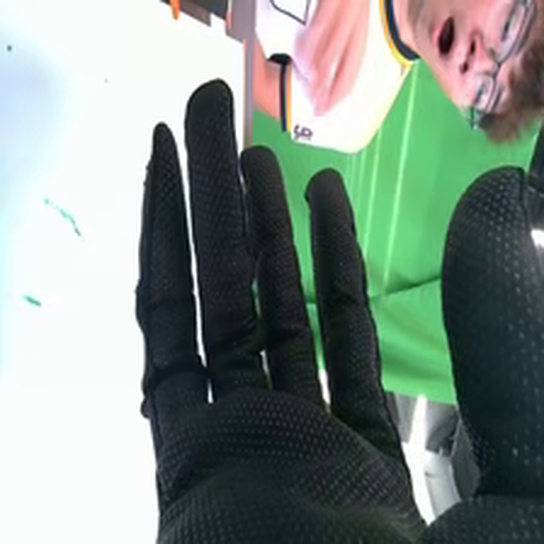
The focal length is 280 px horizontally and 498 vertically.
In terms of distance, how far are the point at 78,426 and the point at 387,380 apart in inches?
66.99

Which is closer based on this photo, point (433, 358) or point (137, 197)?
point (137, 197)

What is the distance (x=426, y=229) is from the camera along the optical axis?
143.2cm

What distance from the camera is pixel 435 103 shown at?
1.298 metres

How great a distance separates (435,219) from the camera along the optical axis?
55.63 inches

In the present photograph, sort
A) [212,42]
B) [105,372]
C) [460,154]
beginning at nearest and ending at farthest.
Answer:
1. [105,372]
2. [212,42]
3. [460,154]

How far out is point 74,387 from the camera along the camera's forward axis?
15.7 centimetres

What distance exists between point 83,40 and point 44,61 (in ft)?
0.073

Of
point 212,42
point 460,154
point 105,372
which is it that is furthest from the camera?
point 460,154

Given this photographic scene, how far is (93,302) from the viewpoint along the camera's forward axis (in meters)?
0.165

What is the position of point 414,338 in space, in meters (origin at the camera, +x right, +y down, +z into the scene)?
(0.796, 0.221, 1.560)

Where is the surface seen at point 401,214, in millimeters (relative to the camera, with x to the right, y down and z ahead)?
(671, -163, 1441)

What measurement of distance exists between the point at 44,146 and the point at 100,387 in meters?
0.089

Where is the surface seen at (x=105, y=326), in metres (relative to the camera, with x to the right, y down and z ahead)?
(-0.109, 0.020, 0.175)

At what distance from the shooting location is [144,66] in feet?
0.619

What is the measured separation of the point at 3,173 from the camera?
11.4 cm

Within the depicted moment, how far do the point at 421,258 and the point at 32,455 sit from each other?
1.614 m

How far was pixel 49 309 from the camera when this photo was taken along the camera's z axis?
13.9 centimetres

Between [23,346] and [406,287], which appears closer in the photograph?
[23,346]

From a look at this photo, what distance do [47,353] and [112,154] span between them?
7.3 cm

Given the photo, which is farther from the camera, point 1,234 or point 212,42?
point 212,42

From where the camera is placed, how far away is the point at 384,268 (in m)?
1.511

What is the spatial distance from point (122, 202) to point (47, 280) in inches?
2.14
